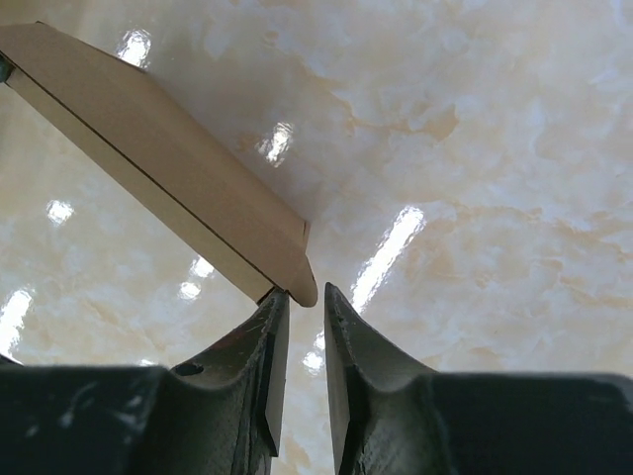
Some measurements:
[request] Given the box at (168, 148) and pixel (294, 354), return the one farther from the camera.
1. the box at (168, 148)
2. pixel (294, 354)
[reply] 2. pixel (294, 354)
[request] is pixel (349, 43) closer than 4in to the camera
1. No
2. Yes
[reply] 1. No
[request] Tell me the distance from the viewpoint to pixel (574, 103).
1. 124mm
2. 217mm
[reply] 2. 217mm
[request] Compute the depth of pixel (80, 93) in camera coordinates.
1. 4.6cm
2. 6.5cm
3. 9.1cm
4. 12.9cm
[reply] 4. 12.9cm
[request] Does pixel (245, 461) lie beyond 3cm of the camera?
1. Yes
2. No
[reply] 1. Yes
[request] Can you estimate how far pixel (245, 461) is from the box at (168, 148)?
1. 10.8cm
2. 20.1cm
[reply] 1. 10.8cm
